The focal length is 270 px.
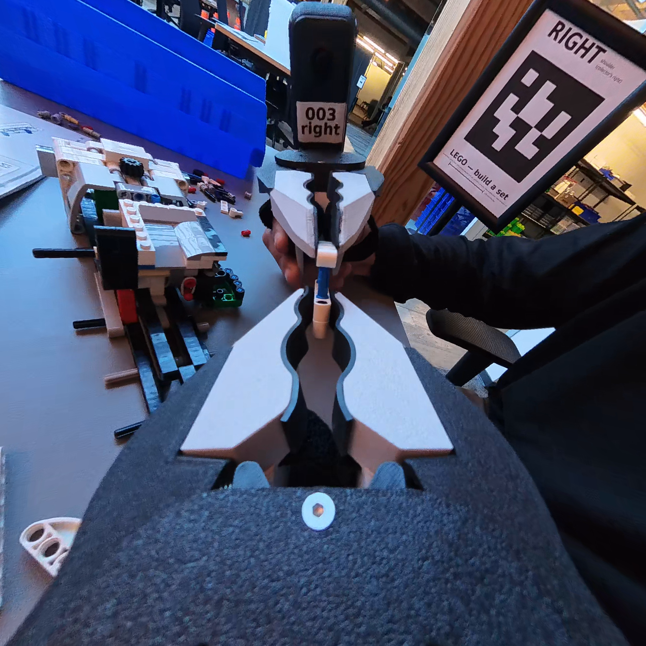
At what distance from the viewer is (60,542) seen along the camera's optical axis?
10.1 centimetres

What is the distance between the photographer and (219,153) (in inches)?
14.79

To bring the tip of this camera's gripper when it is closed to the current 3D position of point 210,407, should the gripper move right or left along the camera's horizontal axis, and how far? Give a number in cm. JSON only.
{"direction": "left", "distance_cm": 3.1}

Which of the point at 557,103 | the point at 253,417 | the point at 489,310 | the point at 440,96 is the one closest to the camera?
the point at 253,417

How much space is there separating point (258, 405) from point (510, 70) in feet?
2.446

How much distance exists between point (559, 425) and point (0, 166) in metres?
0.579

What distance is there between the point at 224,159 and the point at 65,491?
0.405 metres

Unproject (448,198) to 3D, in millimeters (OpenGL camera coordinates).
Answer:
(1453, 1446, -3134)

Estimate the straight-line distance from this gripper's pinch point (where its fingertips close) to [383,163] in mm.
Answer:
761

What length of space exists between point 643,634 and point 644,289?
293 millimetres

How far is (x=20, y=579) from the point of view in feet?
0.316

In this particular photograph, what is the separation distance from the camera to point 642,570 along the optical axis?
0.715 ft

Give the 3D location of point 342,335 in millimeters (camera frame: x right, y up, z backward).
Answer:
(7, -5, -103)

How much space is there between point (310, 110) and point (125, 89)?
260 millimetres

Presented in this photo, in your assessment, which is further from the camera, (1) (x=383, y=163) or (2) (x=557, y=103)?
(1) (x=383, y=163)

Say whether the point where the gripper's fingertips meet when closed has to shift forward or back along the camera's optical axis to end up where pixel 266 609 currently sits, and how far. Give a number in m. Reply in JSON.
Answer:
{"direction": "back", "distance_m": 0.113}

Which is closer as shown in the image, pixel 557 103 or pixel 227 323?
pixel 227 323

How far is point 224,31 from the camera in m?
2.024

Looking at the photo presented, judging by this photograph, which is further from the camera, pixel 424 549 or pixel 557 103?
pixel 557 103

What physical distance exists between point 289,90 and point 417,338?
8.582 ft

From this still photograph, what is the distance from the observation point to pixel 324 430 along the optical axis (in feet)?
0.536

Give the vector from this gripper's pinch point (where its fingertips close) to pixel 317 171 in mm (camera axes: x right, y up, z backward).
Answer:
(-4, 101, -53)

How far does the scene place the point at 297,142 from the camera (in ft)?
0.775

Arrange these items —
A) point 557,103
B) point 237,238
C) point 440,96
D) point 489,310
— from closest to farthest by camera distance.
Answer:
point 237,238
point 489,310
point 557,103
point 440,96

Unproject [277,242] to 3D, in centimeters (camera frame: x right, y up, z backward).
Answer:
(-3.0, 5.4, -18.2)

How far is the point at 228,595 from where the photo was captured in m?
0.040

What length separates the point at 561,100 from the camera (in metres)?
0.478
